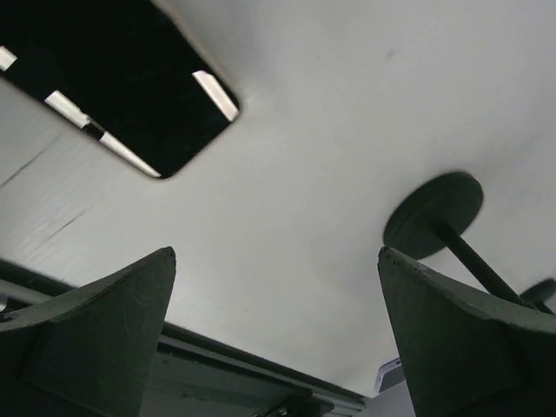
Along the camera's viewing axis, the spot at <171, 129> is 7.3 in out.
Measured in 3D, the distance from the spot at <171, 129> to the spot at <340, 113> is 4.3 in.
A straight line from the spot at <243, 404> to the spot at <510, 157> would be 19.5 in long.
